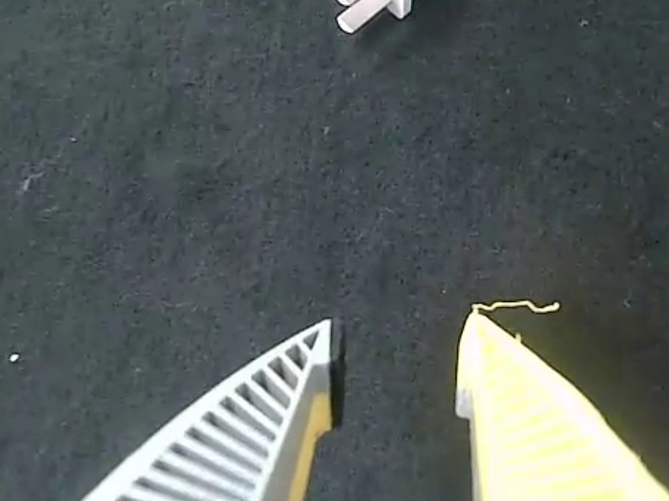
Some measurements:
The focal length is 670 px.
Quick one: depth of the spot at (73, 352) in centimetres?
About 18.0 cm

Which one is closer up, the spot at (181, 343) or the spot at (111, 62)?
The spot at (181, 343)

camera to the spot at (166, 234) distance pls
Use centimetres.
About 18.3 cm

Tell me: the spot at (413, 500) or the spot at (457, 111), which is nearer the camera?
The spot at (413, 500)

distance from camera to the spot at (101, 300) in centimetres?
About 18.2 cm

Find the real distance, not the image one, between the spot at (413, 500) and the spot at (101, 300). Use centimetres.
About 9.5 cm

